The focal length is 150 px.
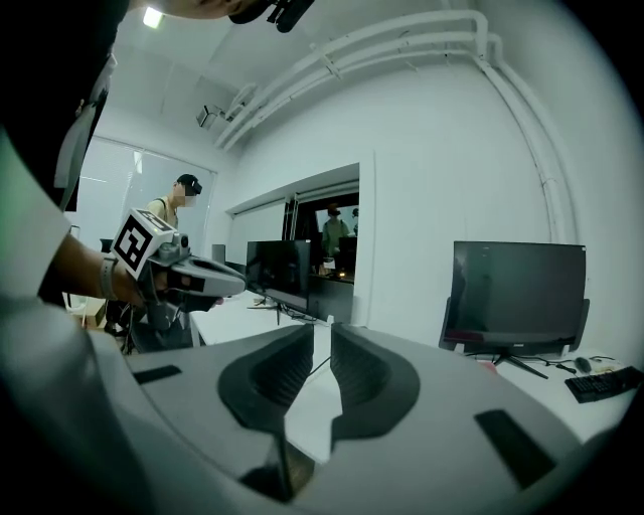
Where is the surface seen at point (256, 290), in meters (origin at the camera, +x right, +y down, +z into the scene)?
(-0.461, 0.266, 1.005)

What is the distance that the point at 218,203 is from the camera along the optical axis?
81.66 inches

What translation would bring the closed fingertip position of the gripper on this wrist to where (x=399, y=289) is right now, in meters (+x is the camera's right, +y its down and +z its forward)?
(0.413, 0.137, 0.616)

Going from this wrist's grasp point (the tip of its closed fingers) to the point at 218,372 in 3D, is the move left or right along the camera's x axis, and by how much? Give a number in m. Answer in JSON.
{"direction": "left", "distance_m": 0.033}

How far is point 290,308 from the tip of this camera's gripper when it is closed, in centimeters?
99.4

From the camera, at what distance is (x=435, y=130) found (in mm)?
633

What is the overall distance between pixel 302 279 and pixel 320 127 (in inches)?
53.17

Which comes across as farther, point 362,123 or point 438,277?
point 362,123

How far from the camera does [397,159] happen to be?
30.24 inches

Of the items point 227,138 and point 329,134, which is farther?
point 227,138

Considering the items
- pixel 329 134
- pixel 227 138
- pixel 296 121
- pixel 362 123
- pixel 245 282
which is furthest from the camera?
pixel 227 138

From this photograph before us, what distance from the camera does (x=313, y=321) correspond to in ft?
2.811

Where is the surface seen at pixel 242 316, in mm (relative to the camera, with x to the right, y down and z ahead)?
(-477, 384, 812)

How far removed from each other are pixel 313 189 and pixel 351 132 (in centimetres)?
58.4

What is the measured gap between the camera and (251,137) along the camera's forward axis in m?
2.072

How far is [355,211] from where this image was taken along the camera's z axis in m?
1.211

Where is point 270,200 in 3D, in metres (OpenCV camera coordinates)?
(-0.595, -0.604, 1.662)

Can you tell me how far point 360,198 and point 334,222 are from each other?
0.474 m

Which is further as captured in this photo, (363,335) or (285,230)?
(285,230)

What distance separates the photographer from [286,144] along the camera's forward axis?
4.681 ft

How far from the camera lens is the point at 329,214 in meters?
1.366

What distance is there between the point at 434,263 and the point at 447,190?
15.01 inches

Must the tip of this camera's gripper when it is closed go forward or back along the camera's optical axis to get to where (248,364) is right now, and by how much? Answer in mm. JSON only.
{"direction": "back", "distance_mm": 53}

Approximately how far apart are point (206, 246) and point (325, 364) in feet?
7.729

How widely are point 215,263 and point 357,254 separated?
2.441 feet

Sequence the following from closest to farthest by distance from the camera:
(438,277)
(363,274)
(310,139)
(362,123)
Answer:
(438,277) < (363,274) < (362,123) < (310,139)

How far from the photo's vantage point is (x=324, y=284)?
2.867 feet
